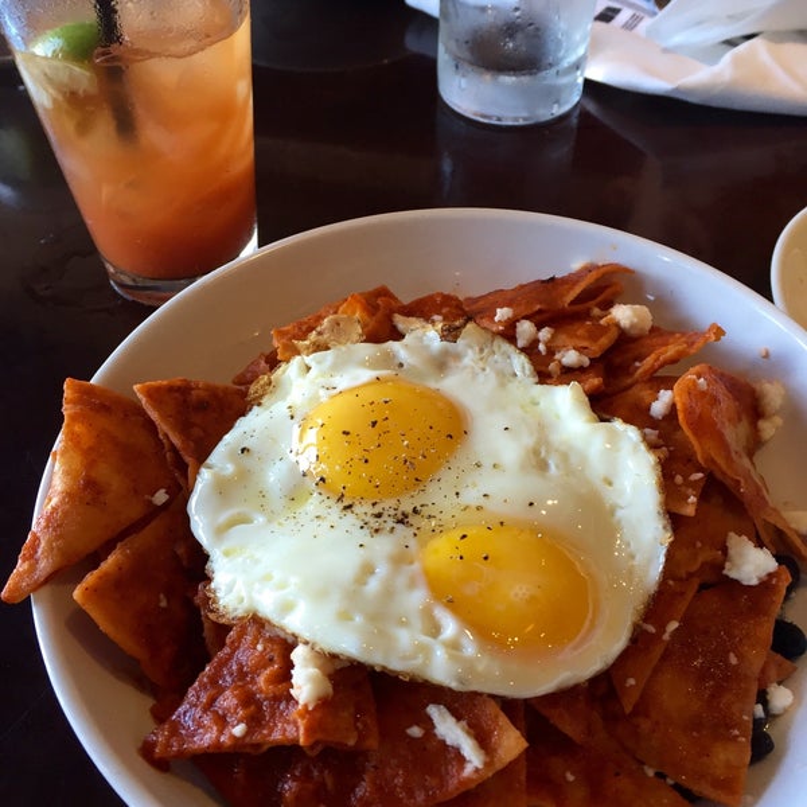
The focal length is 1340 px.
Q1. how far away is the egg yolk located at [510, 585] from the tortilla chip located at [261, 704]
A1. 7.0 cm

Q2. Compare the depth of the lime wedge located at [61, 63] and the crumbled white cheese located at [456, 735]; which is closer to the camera?
A2. the crumbled white cheese

Q3. The crumbled white cheese located at [456, 735] — how long is it?
A3. 2.0 cm

Q4. What would a ruler say the egg yolk located at [510, 585] is, lengthwise?
A4. 4.6 cm

